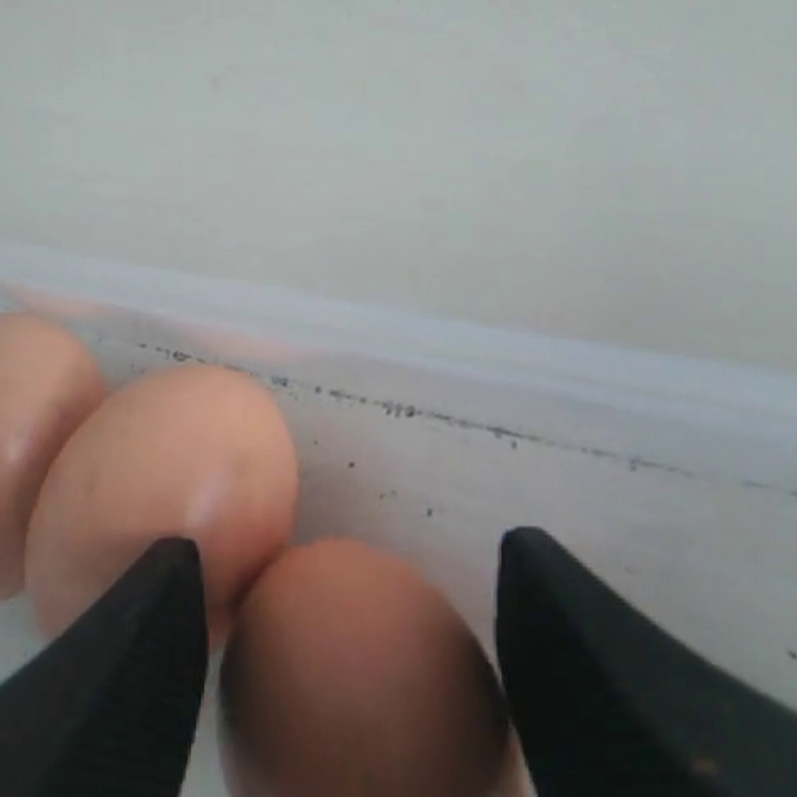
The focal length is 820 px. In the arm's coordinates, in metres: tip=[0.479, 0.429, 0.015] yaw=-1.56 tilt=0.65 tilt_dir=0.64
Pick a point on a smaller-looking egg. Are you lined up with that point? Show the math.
Smaller-looking egg: at (361, 688)
Where the gripper would land if it went straight down: (348, 597)
Gap right in the image: about 0.007 m
Gap up in the image: about -0.009 m
Image right, in the arm's axes = (cos(yaw), sin(yaw)) = (cos(-1.56), sin(-1.56)) = (0.011, -1.000)
Image up, in the arm's axes = (-sin(yaw), cos(yaw)) = (1.000, 0.011)
Move = gap right * image right + gap up * image up = 0.007 * (0.011, -1.000) + (-0.009) * (1.000, 0.011) = (-0.009, -0.007) m
Goal = tip + move = (0.479, 0.429) + (-0.009, -0.007) = (0.470, 0.422) m
Distance to move = sqrt((-0.009)^2 + (-0.007)^2) = 0.011 m
Lined up (within 0.02 m)? 0.011 < 0.02, so yes
